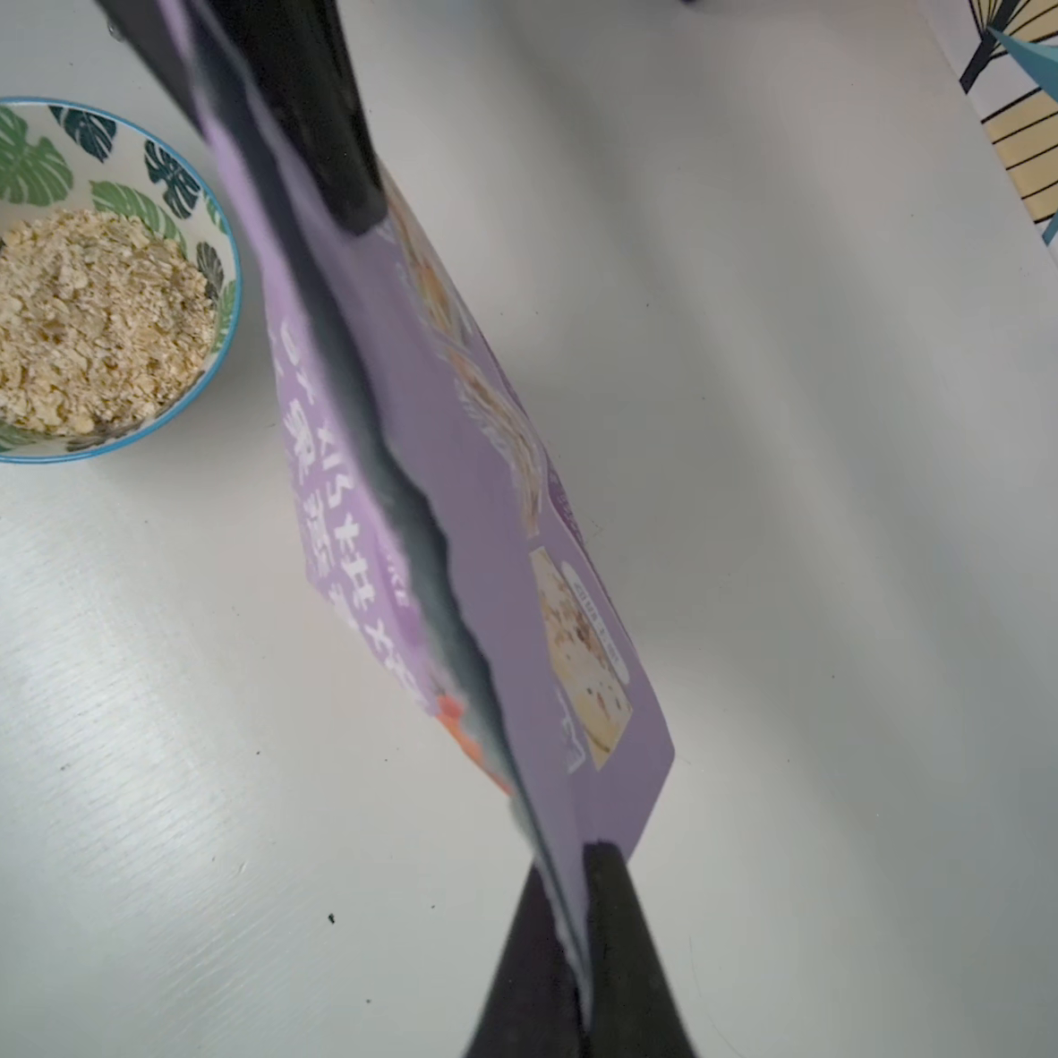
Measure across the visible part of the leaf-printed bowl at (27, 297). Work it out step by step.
True size ≈ 12.0 cm
Edge pixels: (27, 98), (27, 462)
Size in pixels = 462 − 98 = 364 px
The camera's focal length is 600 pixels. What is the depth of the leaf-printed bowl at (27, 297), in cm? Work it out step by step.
Distance from the camera = focal length × true size ÷ size in pixels = 600 × 12.0 ÷ 364 = 19.8 cm
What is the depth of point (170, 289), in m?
0.235
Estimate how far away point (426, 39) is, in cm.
30.5
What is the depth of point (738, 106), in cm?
34.8
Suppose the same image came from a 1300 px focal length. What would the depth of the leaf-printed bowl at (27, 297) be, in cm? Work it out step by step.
Distance from the camera = focal length × true size ÷ size in pixels = 1300 × 12.0 ÷ 364 = 42.9 cm
